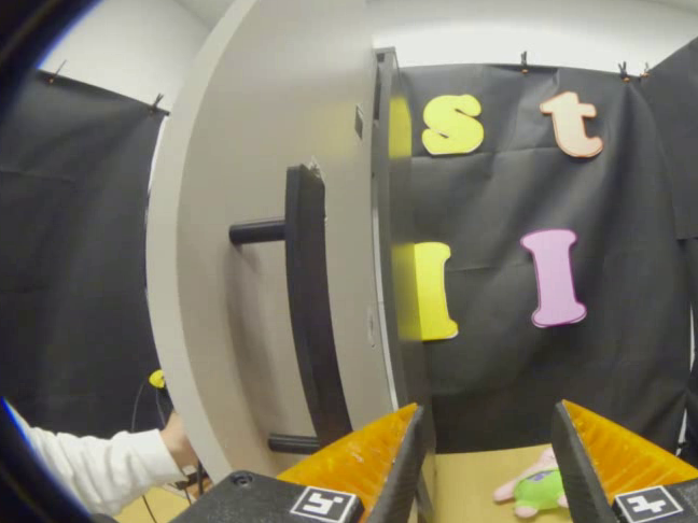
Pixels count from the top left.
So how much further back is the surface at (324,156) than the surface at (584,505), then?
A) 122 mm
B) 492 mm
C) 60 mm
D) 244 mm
D)
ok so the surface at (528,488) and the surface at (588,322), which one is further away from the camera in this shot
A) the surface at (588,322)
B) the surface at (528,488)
A)
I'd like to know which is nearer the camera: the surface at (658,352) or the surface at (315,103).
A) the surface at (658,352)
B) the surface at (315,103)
B)
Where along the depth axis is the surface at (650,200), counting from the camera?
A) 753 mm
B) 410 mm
A)
